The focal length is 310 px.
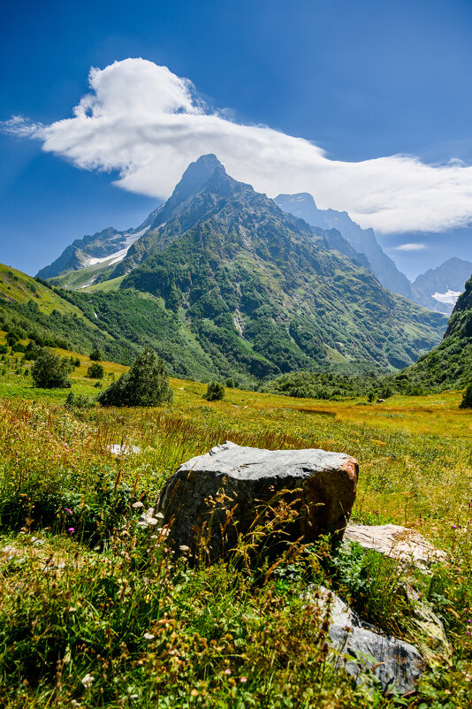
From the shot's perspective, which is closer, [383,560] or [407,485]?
[383,560]

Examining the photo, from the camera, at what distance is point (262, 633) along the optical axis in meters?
3.09

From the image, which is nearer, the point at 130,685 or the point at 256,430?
the point at 130,685

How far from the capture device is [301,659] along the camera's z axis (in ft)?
9.38

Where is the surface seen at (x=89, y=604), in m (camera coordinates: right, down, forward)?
(-1.54, 2.62, 3.27)

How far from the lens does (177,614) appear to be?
3674 millimetres

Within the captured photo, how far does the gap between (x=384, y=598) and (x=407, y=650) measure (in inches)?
27.0

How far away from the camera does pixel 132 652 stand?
10.7 feet

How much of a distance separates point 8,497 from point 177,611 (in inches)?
164

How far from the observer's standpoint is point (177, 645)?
119 inches

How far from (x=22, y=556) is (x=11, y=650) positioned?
4.34ft

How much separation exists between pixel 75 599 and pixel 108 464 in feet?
13.7

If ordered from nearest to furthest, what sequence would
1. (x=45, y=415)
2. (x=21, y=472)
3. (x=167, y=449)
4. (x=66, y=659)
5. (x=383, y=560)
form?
(x=66, y=659) → (x=383, y=560) → (x=21, y=472) → (x=167, y=449) → (x=45, y=415)

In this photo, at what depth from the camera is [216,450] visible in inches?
303

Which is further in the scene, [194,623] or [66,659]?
[194,623]

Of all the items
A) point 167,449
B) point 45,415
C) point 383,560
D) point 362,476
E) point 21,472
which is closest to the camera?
point 383,560

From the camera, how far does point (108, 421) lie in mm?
14812

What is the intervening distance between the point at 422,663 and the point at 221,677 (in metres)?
2.45

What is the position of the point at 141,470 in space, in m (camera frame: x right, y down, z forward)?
(-2.27, 2.80, 7.52)

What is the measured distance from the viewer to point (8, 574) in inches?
151

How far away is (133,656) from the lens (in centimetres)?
321

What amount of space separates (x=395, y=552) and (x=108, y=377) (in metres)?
53.5

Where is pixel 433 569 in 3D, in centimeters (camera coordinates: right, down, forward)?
(307, 335, 485)
